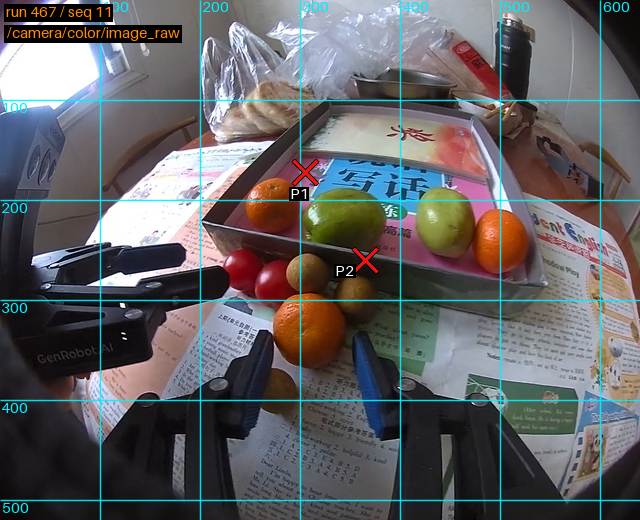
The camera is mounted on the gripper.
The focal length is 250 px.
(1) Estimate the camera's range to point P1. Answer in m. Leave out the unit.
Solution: 0.232
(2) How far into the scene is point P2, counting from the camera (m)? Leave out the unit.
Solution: 0.124
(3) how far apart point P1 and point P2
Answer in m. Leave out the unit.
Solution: 0.148
